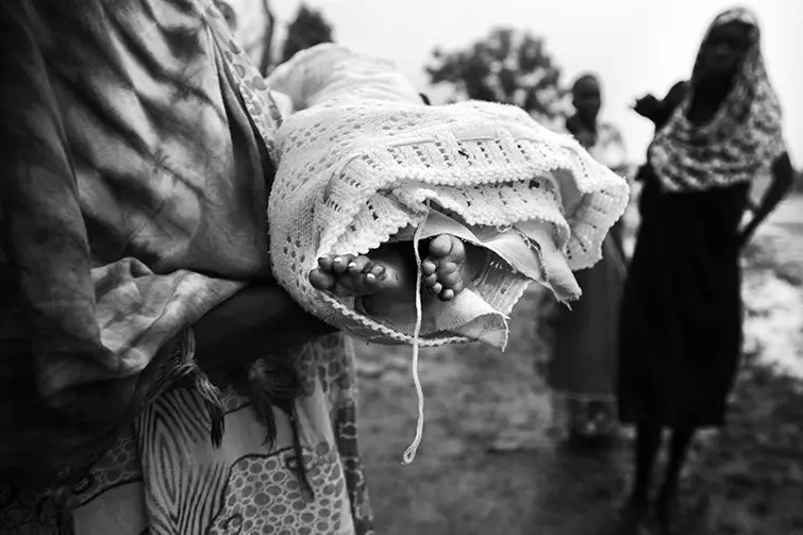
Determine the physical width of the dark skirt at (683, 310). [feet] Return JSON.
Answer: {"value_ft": 1.3}
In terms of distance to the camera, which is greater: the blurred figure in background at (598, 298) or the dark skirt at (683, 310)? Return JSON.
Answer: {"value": "blurred figure in background"}
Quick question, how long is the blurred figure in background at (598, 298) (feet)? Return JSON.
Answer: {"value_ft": 4.9}
